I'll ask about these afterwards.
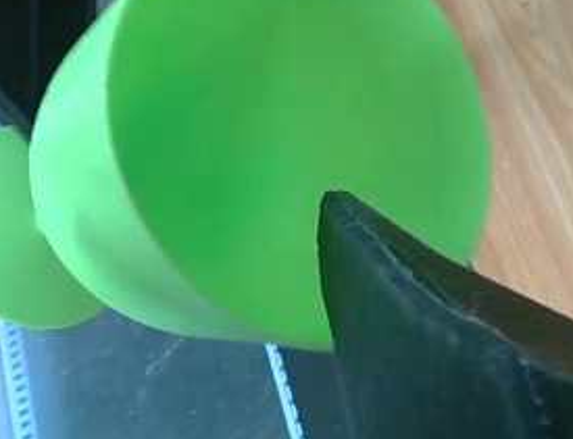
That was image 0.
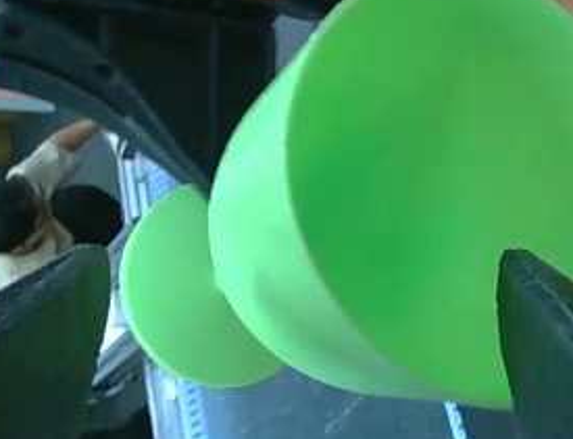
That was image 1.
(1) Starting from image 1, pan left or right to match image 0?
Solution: right
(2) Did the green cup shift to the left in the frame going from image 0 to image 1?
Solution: no
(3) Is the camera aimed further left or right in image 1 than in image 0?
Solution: left
